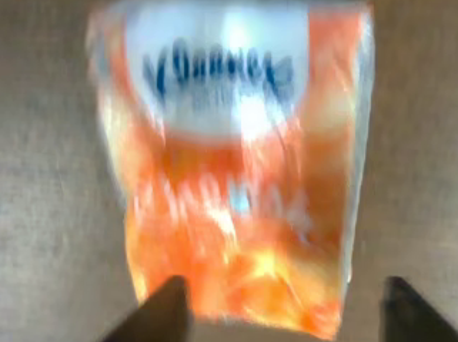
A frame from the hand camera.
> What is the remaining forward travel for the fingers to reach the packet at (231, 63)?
0.8 centimetres
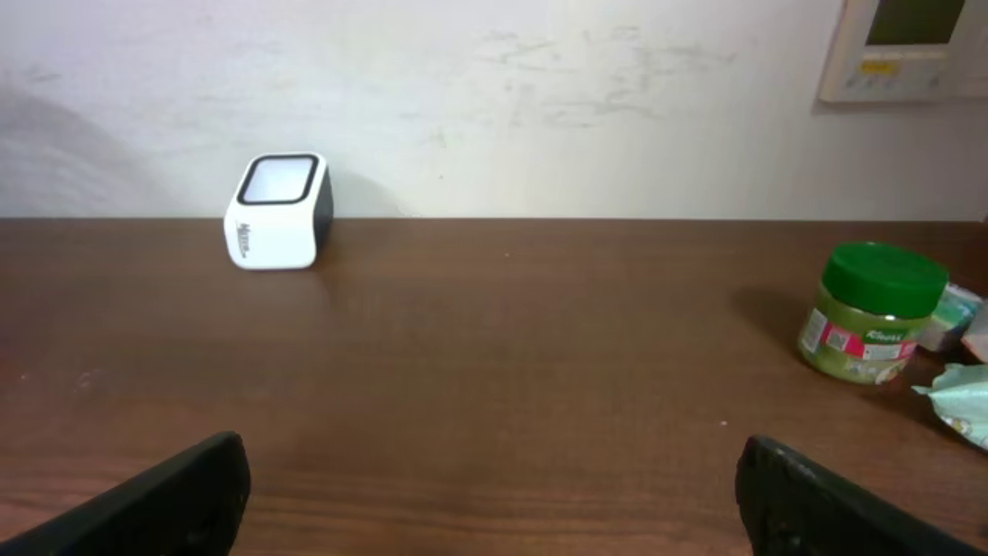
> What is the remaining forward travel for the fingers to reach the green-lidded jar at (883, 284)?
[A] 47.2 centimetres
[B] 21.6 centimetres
B
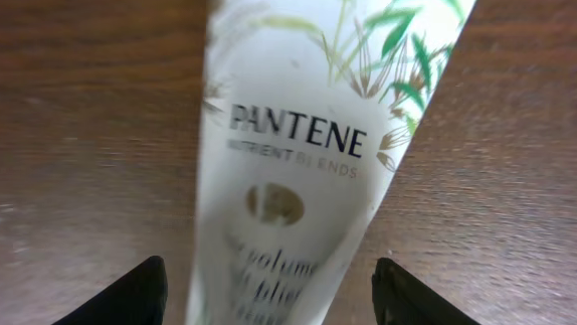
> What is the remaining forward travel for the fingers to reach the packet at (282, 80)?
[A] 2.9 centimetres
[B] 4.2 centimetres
A
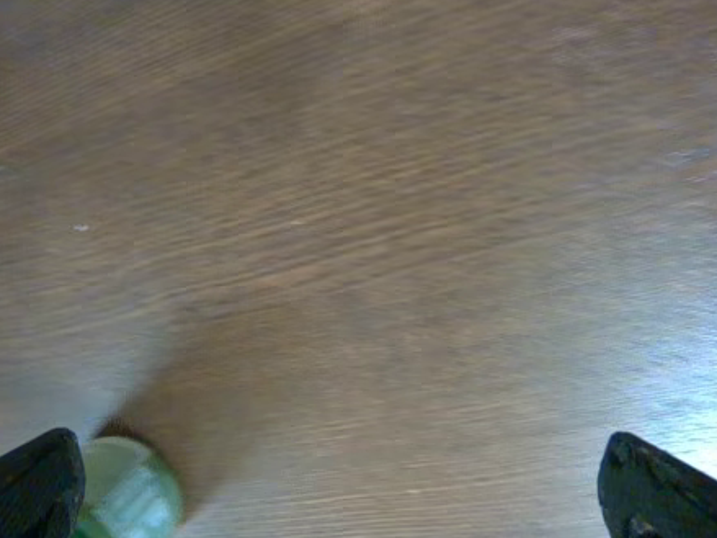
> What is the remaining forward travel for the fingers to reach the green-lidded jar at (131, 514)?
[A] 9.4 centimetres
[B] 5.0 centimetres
A
